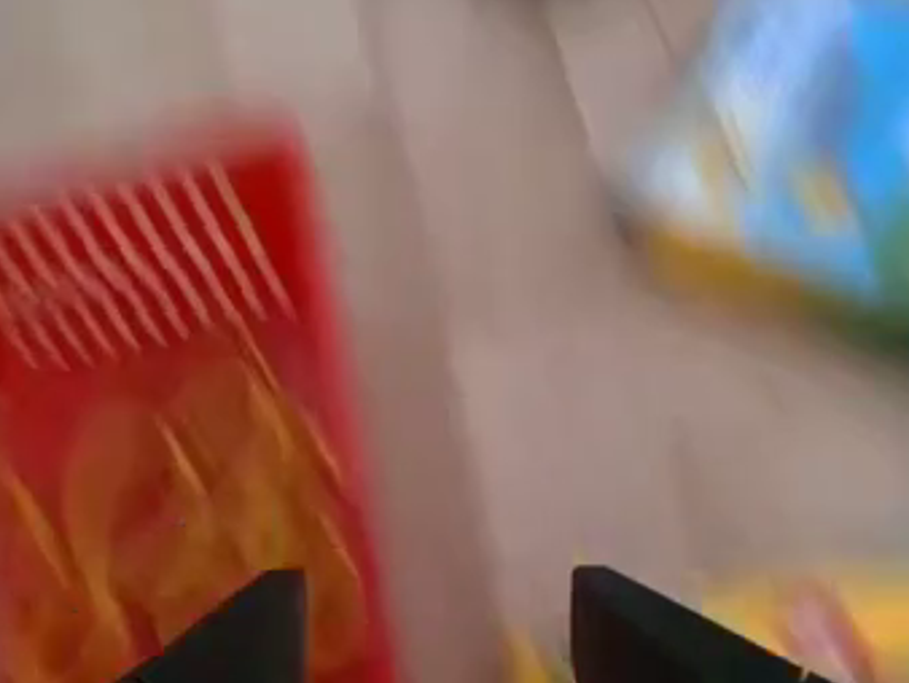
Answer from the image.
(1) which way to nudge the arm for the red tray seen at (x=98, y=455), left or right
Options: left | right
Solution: left
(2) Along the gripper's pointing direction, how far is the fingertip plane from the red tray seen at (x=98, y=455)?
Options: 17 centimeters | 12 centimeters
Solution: 12 centimeters
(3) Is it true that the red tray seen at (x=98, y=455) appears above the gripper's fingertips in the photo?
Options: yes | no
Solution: yes
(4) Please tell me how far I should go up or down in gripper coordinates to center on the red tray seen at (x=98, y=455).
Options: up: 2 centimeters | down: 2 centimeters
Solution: down: 2 centimeters
